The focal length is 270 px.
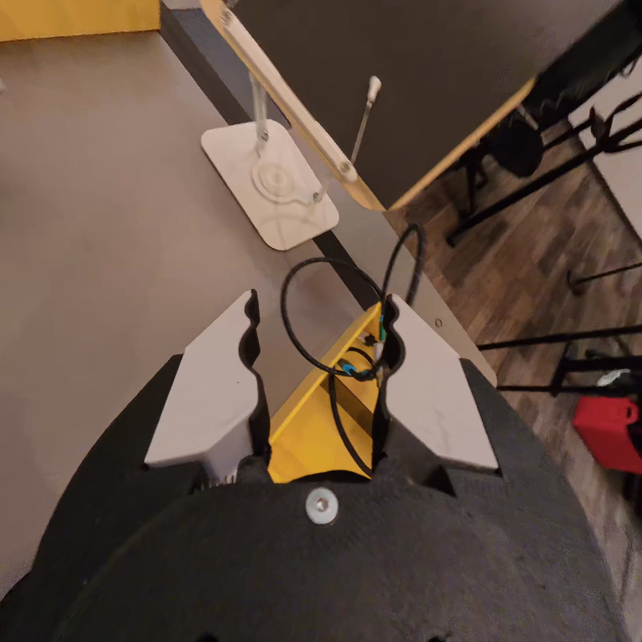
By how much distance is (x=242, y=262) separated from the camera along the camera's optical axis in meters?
0.419

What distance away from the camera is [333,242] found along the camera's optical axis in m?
0.502

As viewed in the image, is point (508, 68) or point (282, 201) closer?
point (508, 68)

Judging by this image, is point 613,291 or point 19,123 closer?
point 19,123

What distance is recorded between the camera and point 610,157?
9.814 ft

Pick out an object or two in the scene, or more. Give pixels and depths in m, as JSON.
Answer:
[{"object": "red box", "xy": [608, 434], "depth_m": 1.757}, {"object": "yellow bin", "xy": [312, 427], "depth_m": 0.408}]

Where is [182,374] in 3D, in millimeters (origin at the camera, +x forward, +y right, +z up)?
(82, -43, -16)

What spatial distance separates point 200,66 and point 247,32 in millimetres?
256

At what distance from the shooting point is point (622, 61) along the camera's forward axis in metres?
1.331

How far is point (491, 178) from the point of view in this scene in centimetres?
216.7

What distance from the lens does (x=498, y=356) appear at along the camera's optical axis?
1.732 metres

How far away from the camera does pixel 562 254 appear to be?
7.955 ft

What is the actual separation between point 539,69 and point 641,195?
14.688 feet

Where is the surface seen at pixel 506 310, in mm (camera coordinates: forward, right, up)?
(1878, 1295, 71)

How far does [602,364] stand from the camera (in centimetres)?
178.3

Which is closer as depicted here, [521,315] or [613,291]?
[521,315]

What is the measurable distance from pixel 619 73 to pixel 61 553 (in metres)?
2.410

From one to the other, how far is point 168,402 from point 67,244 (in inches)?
15.32
